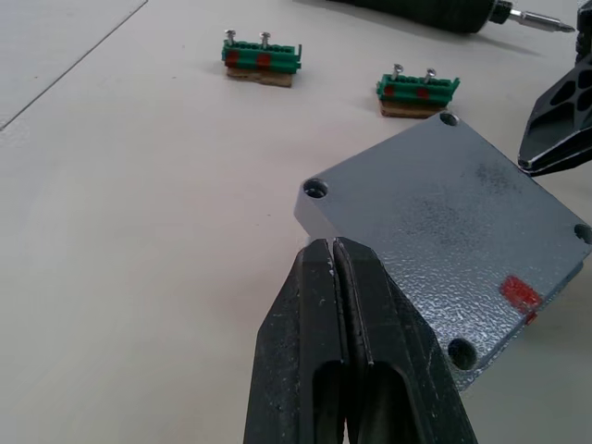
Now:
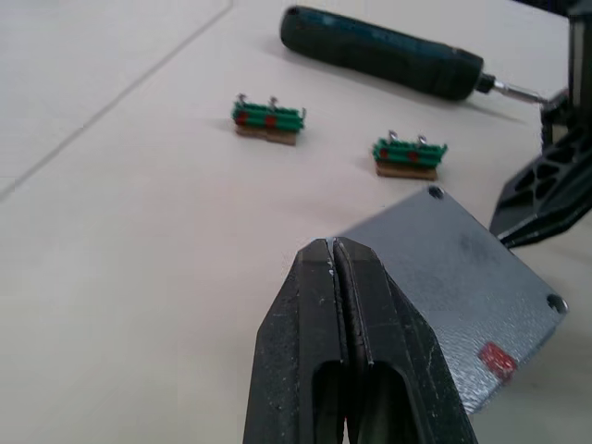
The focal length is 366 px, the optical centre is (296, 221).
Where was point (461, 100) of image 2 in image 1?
[472, 33]
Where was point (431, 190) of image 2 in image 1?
[443, 117]
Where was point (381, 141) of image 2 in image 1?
[386, 77]
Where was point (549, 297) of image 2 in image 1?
[577, 227]
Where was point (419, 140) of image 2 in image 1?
[428, 73]
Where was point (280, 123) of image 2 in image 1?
[274, 63]
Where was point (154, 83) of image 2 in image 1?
[135, 26]
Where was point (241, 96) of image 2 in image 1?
[230, 33]
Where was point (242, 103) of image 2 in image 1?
[231, 41]
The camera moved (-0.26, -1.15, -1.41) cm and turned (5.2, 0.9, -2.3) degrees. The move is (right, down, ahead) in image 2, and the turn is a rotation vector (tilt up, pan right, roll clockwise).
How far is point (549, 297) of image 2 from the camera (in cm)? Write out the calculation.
Match in image 1: (577, 227)
Lens distortion: too large to triangulate
Depth by eye ≈ 13.2 cm
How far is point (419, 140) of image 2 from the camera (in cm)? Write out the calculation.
Match in image 1: (428, 73)
Lens distortion: small
Without the rotation = (428, 73) rotated by (-5.2, -0.9, 2.3) degrees = (423, 116)
Disparity in y = 116 - 140 = -24 px
Pixels from centre = 116 - 221 = -105 px
Depth = (focal length × move down - pixels from centre × move ahead) / disparity = (366 × (-1.15) - (-105) × (-1.41)) / (-24) = (-420.9 - 148.05) / (-24) = -568.95 / (-24) = 23.7 cm
